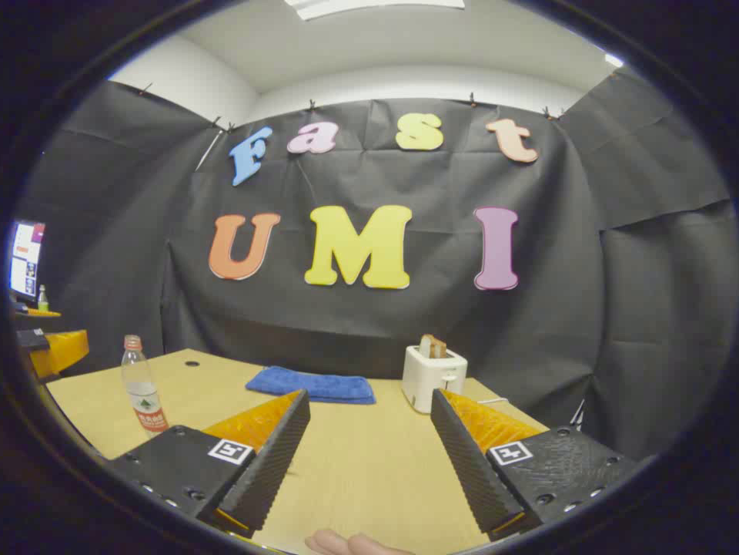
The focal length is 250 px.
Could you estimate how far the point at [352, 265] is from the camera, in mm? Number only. 798
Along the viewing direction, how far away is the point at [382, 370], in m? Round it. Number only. 0.75
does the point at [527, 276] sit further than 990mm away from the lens No
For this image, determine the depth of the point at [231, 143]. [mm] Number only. 1094
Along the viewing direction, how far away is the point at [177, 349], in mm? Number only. 841
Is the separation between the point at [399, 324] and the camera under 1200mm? Yes
